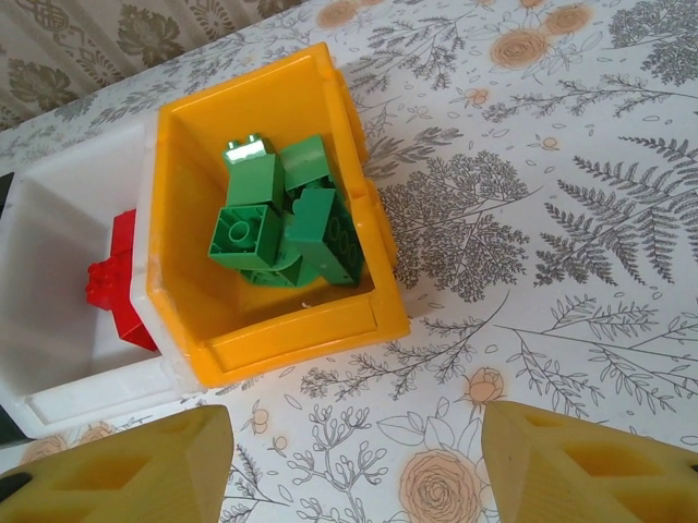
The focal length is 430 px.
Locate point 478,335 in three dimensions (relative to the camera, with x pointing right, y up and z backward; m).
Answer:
(0.069, -0.041, -0.234)

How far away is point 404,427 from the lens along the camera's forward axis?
0.735 ft

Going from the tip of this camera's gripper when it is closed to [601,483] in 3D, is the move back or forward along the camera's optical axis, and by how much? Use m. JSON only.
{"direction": "back", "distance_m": 0.034}

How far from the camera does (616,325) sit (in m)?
0.215

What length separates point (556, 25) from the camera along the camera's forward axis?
1.037ft

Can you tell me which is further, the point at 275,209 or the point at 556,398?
the point at 275,209

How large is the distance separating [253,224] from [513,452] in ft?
0.638

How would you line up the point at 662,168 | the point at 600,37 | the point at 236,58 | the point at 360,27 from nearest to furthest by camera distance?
1. the point at 662,168
2. the point at 600,37
3. the point at 360,27
4. the point at 236,58

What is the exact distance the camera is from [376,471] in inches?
8.60

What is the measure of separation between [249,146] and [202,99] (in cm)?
4.1

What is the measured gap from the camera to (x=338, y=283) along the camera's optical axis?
0.264 meters

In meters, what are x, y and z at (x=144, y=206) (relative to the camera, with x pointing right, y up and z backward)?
(-0.120, 0.032, -0.245)

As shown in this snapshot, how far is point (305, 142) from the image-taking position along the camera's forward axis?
289 millimetres

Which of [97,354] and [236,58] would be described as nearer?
[97,354]

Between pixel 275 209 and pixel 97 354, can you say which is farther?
pixel 97 354

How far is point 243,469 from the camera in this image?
0.785 ft

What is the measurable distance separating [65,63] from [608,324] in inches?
21.97

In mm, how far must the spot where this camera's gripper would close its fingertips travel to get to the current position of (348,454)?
149

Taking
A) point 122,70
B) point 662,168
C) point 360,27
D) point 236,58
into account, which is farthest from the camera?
point 122,70

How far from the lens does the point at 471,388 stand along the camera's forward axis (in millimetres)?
223

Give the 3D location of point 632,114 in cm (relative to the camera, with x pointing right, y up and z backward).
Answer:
(17.6, 9.2, -26.5)

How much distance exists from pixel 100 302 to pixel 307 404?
0.559ft

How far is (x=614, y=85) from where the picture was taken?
0.278 metres

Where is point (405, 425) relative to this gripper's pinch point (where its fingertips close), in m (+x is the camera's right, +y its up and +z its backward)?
(0.027, -0.051, -0.131)

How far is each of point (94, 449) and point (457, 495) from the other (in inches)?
7.14

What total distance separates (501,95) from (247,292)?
0.742 ft

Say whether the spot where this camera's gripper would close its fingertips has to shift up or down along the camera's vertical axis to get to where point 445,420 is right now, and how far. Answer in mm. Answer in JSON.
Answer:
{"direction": "down", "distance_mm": 47}
